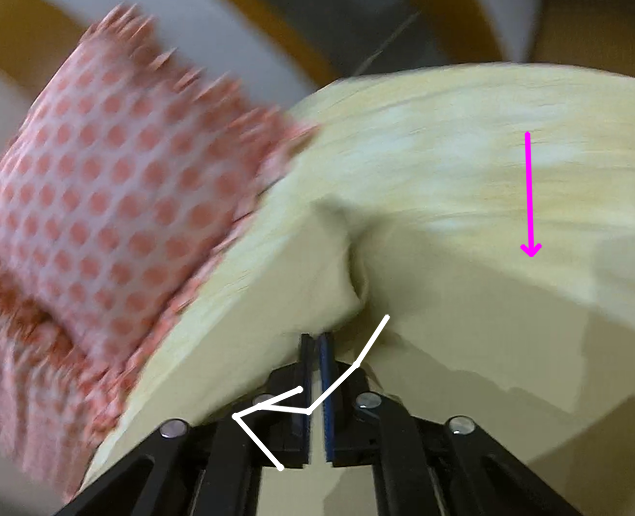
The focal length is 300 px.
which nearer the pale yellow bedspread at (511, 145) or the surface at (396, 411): the surface at (396, 411)
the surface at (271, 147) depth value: 36.6 cm
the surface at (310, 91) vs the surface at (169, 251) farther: the surface at (310, 91)
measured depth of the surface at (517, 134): 14.8 cm
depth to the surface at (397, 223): 17.7 cm
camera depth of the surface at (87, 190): 26.8 cm
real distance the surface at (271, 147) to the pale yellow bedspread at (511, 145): 29.1 cm
